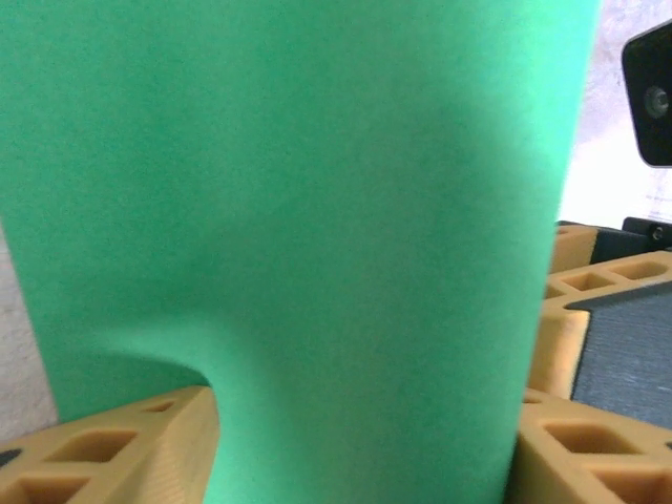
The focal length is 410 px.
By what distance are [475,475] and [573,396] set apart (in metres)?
0.030

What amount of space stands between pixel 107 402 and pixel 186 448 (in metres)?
0.017

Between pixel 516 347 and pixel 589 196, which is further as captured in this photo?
pixel 589 196

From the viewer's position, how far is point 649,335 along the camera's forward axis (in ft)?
0.268

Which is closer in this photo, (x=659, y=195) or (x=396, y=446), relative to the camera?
(x=396, y=446)

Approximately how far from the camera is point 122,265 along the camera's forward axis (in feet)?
0.223

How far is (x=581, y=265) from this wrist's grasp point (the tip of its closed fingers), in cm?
9.5

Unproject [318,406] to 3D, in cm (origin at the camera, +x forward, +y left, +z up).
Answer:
(7.3, 0.2, -2.8)

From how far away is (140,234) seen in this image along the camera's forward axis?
67 millimetres

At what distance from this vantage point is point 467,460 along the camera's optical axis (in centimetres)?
6.9

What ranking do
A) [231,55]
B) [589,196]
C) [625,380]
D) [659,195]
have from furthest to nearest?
[659,195]
[589,196]
[625,380]
[231,55]

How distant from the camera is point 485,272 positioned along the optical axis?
0.203 ft

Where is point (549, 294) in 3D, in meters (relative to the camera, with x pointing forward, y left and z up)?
(0.097, -0.052, -0.011)

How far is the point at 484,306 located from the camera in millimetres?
63

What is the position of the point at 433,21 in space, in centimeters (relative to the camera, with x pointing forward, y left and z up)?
(5.4, -1.4, 3.0)

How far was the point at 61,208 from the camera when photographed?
0.204 feet

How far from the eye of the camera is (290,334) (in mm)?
71

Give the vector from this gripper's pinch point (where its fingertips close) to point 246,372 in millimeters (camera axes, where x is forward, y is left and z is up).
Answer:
(-19, 16, 12)

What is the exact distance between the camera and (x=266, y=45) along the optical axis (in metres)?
0.057

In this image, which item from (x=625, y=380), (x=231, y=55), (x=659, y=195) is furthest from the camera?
(x=659, y=195)

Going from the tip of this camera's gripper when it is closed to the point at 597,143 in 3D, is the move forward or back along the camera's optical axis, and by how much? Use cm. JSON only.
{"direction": "forward", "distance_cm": 13.1}

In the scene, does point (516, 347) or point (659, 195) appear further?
point (659, 195)

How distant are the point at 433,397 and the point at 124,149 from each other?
6.2 cm

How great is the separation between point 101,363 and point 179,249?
26mm

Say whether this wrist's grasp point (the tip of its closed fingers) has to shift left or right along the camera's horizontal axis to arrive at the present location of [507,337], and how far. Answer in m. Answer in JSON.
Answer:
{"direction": "right", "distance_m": 0.027}

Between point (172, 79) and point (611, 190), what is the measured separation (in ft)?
0.970

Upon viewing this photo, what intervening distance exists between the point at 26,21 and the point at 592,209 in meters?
0.283
